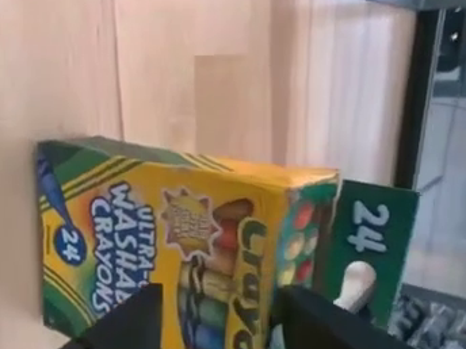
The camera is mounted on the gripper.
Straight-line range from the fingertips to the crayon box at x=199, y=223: 2 centimetres.
